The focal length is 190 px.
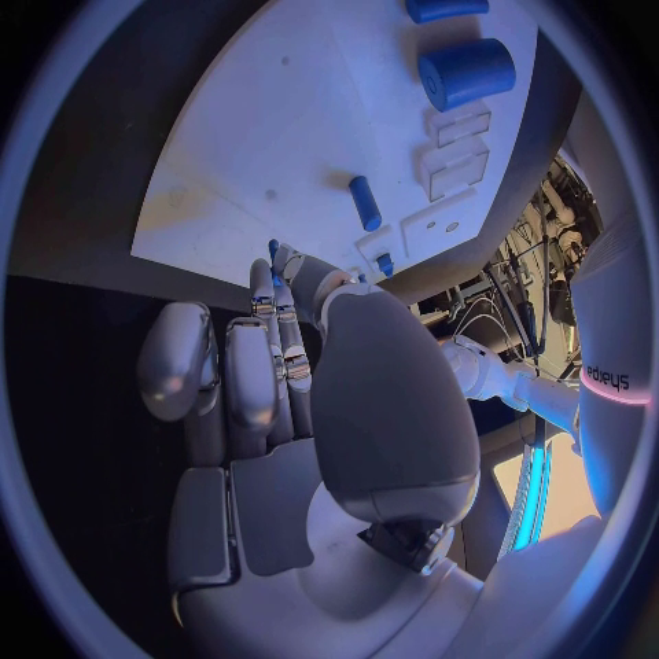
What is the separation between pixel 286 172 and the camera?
12.5 cm

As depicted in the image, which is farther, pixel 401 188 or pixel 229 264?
pixel 229 264

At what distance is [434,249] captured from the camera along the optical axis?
11.93 inches

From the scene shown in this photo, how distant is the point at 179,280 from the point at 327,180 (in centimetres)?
19.6

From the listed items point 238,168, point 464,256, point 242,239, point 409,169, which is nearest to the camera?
point 238,168

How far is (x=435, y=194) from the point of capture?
151 mm

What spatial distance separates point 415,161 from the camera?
0.14 meters

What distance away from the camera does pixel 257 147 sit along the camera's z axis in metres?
0.10

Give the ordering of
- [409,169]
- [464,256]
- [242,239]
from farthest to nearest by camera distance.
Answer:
[464,256] > [242,239] > [409,169]

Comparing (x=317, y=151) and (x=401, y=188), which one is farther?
(x=401, y=188)

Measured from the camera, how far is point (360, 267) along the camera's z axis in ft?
1.00

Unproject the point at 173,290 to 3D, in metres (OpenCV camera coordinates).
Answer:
(-0.193, -0.039, 0.187)

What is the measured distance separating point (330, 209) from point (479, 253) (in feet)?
1.56

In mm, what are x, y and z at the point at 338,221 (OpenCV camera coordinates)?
(15, -96, 194)

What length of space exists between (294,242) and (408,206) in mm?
144

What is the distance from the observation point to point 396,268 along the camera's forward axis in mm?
340

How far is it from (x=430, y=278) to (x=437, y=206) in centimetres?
32.2

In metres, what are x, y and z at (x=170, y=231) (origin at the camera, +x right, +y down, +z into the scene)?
(-0.145, -0.074, 0.129)

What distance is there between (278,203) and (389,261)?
186 millimetres

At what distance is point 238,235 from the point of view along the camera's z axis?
17.1 cm

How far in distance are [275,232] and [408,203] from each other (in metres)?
0.16

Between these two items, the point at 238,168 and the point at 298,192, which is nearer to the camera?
the point at 238,168

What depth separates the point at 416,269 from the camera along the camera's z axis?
1.288 ft
